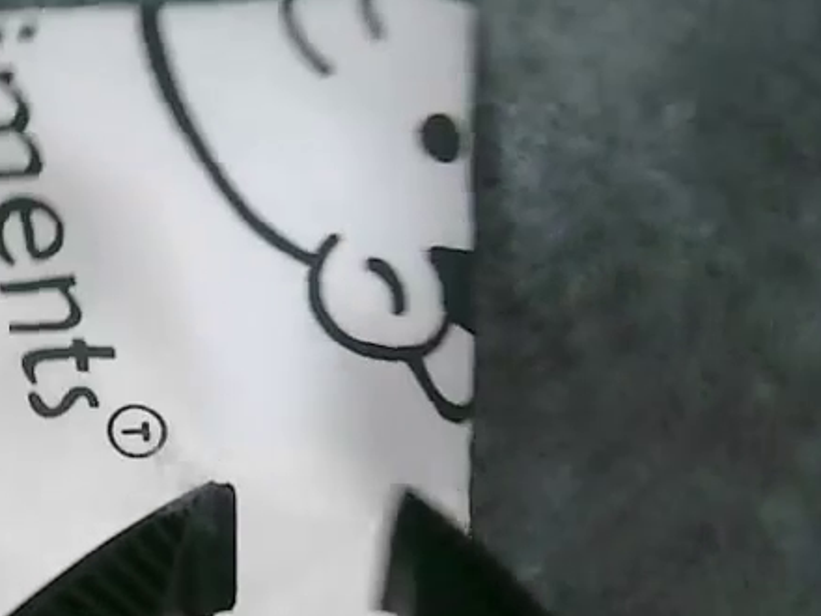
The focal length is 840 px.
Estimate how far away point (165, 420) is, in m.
0.172
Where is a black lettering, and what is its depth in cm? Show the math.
Location: (23, 208)
Endpoints: (21, 197), (29, 255)
Size in the image = √((29 - 21)² + (255 - 197)²) = 59 px
Real size ≈ 1.1 cm
Distance = focal length × real size / size in the image = 840 × 1.1 / 59 = 15.7 cm
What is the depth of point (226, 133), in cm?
15.8
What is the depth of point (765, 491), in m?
0.199
